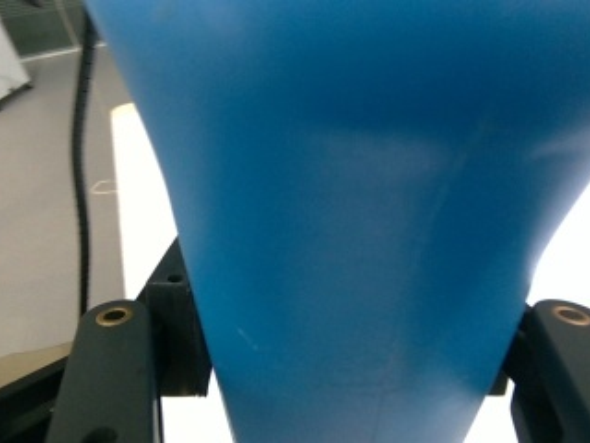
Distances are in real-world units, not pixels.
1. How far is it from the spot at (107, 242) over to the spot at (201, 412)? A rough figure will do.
4 ft
